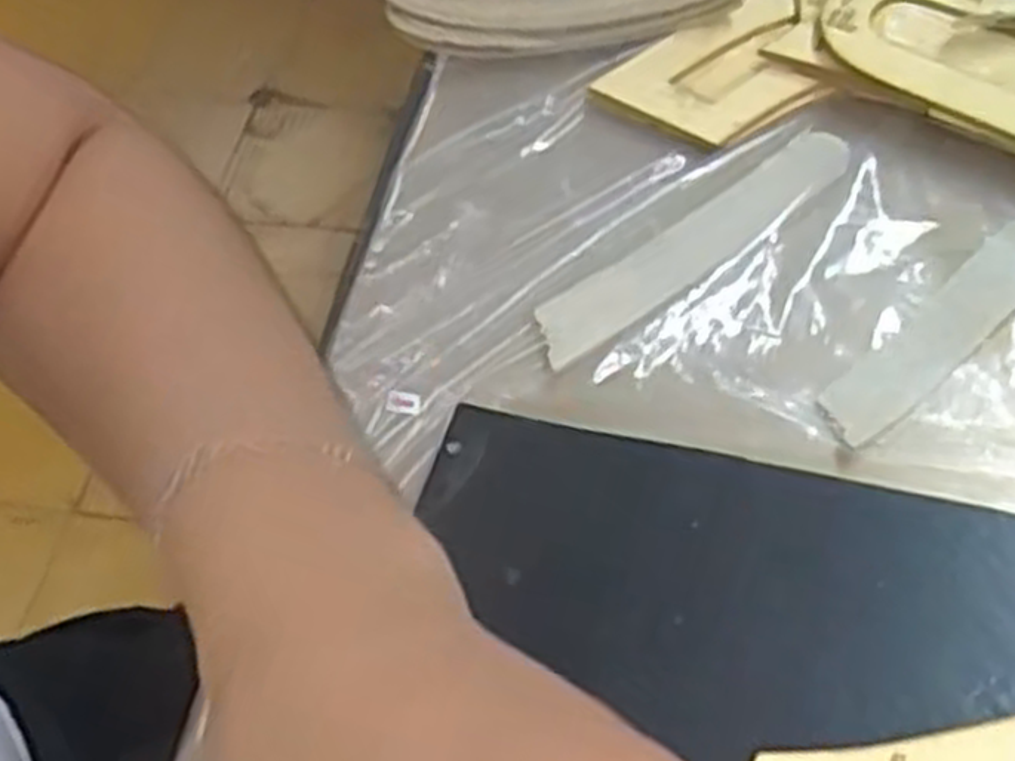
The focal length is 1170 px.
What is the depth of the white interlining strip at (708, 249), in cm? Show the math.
Opposite edges: (544, 345), (845, 142)
True span: about 13.7 cm
Span in the image = sqrt((845 - 544)^2 + (345 - 142)^2) = 363 px
Depth = focal length * true span / span in the image = 1170 * 13.7 / 363 = 44.2 cm
